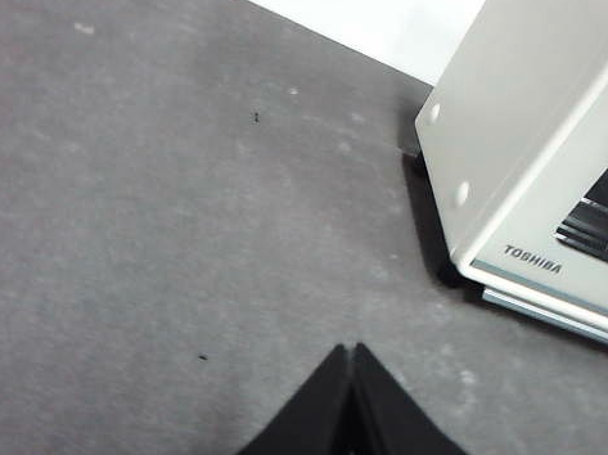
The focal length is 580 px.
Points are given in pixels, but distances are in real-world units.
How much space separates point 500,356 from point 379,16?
18.37 inches

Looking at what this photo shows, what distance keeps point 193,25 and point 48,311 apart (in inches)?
14.72

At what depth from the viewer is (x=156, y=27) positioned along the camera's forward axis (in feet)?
1.676

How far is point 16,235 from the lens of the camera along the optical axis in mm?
275

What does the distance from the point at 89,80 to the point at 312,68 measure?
25.5 cm

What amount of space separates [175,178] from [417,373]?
0.593 ft

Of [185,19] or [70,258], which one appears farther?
[185,19]

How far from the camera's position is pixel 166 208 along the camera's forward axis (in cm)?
33.1

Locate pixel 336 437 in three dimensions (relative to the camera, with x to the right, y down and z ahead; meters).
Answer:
(0.005, 0.035, 0.097)

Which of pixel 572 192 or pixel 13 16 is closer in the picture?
pixel 572 192

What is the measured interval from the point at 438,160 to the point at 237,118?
15.6 centimetres

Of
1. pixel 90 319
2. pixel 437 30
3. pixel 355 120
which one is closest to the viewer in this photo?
pixel 90 319

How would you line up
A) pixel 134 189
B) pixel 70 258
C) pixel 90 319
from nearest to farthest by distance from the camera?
pixel 90 319
pixel 70 258
pixel 134 189

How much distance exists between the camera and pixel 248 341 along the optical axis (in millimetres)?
281

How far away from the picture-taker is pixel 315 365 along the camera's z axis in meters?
0.285

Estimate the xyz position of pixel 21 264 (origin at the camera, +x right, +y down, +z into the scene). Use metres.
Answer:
(-0.121, 0.016, 0.264)

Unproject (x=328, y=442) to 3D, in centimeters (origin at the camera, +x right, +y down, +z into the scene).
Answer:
(0.4, 3.3, 9.0)

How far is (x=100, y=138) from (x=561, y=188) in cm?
26.8

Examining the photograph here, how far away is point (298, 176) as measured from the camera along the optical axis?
418mm

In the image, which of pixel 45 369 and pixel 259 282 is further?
pixel 259 282

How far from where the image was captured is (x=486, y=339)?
1.180ft

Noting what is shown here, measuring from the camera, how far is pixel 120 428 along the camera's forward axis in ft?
0.736

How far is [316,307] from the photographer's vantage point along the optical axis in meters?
0.318
